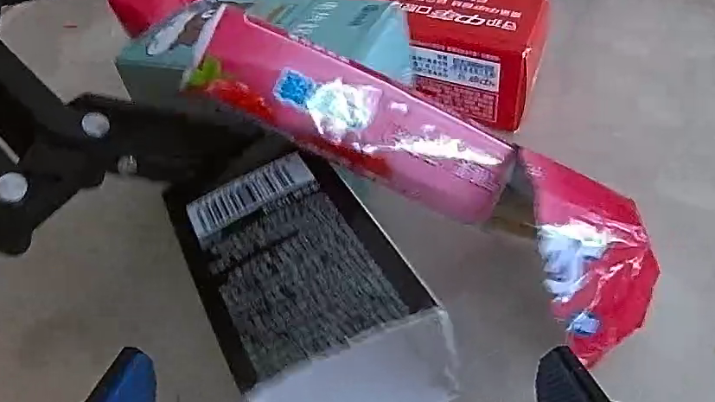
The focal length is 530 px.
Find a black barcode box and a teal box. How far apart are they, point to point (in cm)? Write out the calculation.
Black barcode box: at (337, 345), depth ≈ 9.4 cm
Teal box: at (366, 33), depth ≈ 14.1 cm
Offset in the image plane ≈ 7.3 cm
Depth offset = 14.1 − 9.4 = 4.7 cm
Total distance = √(offset in the image plane² + depth offset²) = √(7.3² + 4.7²) = 8.7 cm
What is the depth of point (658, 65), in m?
0.20
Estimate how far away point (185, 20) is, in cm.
9.8
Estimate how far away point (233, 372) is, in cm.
9.4
